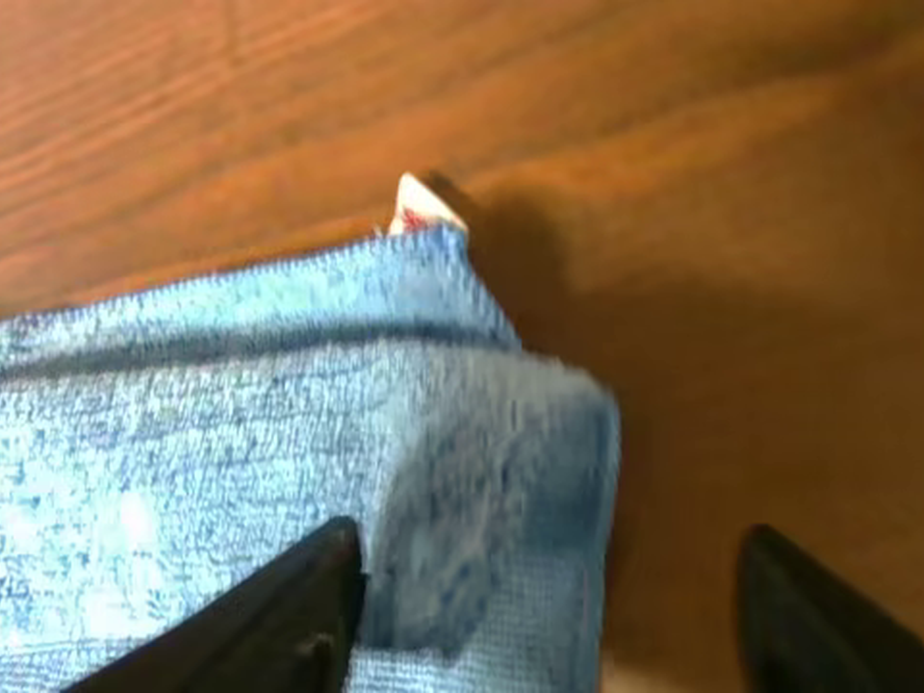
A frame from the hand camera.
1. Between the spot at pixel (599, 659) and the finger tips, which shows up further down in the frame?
The spot at pixel (599, 659) is further down in the frame.
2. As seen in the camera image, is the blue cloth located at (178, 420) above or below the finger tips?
The blue cloth located at (178, 420) appears above the finger tips in the camera image.
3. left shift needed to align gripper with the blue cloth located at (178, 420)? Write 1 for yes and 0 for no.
1
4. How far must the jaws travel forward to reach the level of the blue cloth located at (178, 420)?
Roughly 3.6 centimeters ahead of the tips.
